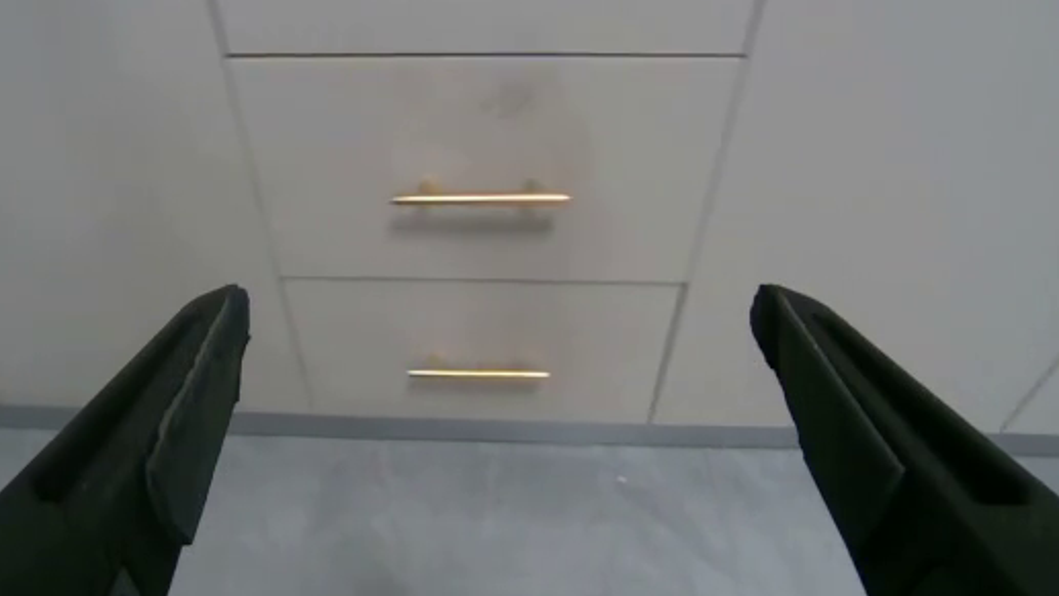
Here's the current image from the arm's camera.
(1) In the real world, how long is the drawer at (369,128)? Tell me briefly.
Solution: Somewhere around 0.411m.
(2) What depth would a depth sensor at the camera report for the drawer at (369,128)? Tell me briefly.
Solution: I'd say 0.582m.
